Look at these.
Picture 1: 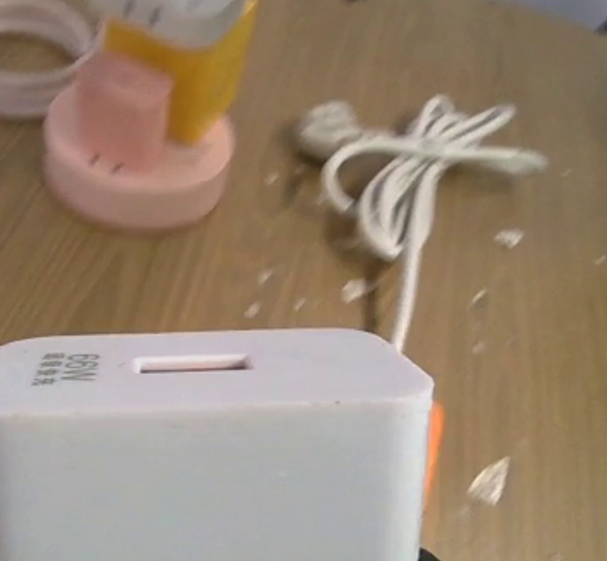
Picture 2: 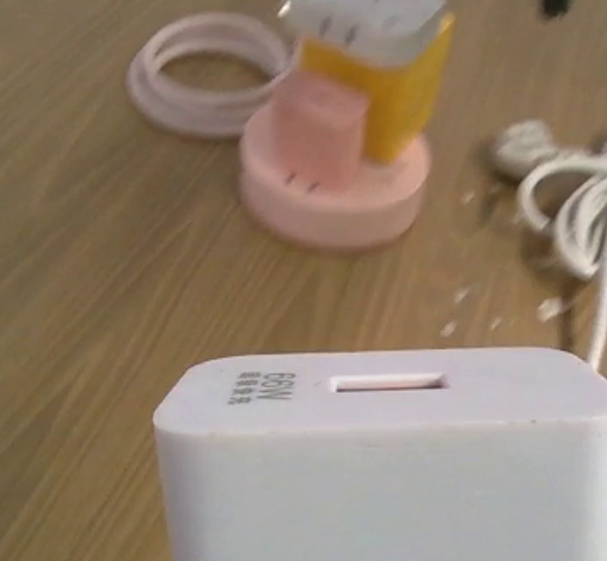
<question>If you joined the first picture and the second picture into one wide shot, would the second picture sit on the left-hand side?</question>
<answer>yes</answer>
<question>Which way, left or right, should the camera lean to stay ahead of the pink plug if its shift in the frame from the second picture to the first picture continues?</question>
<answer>left</answer>
